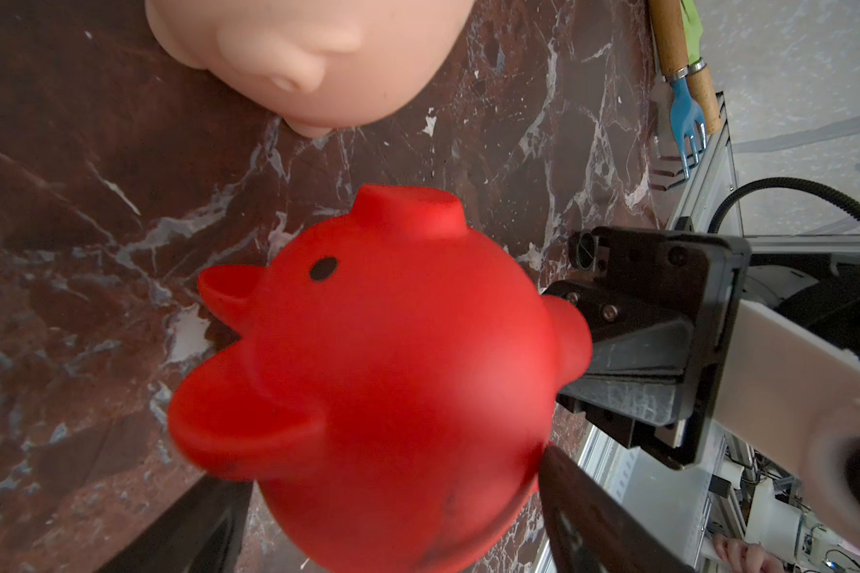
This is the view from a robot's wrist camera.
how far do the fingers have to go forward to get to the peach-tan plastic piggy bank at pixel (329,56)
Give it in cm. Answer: 2.6 cm
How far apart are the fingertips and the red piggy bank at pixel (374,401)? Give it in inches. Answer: 1.5 in
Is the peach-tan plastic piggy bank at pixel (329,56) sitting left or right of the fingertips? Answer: Left
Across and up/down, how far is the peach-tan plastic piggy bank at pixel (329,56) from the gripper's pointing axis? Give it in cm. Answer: 1.5 cm left; 9.7 cm up
